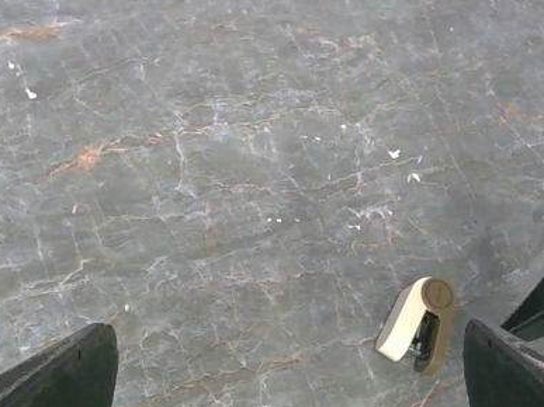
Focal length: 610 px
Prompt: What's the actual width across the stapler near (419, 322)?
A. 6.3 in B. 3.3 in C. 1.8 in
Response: C

